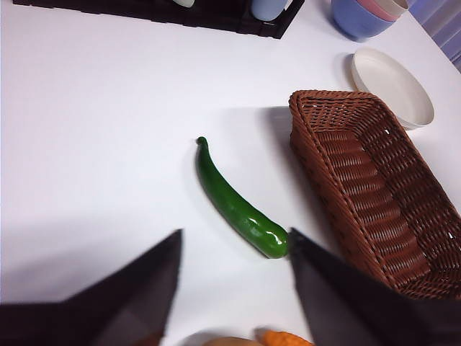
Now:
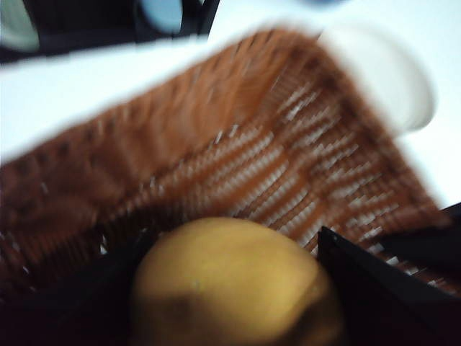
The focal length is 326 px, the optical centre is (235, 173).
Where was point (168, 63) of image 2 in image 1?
[256, 50]
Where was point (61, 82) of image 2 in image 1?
[191, 43]
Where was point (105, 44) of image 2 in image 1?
[219, 26]
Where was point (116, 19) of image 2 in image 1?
[227, 13]
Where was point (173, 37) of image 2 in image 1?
[260, 34]
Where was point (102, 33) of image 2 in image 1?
[219, 19]
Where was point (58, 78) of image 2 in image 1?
[189, 40]
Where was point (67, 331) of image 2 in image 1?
on the gripper
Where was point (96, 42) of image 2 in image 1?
[215, 23]
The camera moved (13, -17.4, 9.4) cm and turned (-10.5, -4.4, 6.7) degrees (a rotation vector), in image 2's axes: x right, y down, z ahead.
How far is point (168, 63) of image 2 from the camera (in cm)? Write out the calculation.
Same point in image 1: (256, 50)
Lens distortion: small
Without the rotation = (256, 50) rotated by (10.5, 4.4, -6.7) degrees = (265, -29)
Disparity in x = 265 - 168 = 97 px
Pixels from centre = 265 - 235 = 30 px
Depth = (focal length × move right - pixels from centre × move ahead) / disparity = (326 × 13 - 30 × 9.4) / 97 = (4238 - 282) / 97 = 3956 / 97 = 40.8 cm
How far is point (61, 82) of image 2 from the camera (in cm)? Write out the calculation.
Same point in image 1: (191, 43)
Lens distortion: small
Without the rotation = (191, 43) rotated by (10.5, 4.4, -6.7) degrees = (194, -25)
Disparity in x = 194 - 61 = 133 px
Pixels from centre = 194 - 235 = -41 px
Depth = (focal length × move right - pixels from centre × move ahead) / disparity = (326 × 13 - (-41) × 9.4) / 133 = (4238 - (-385.4)) / 133 = 4623.4 / 133 = 34.8 cm
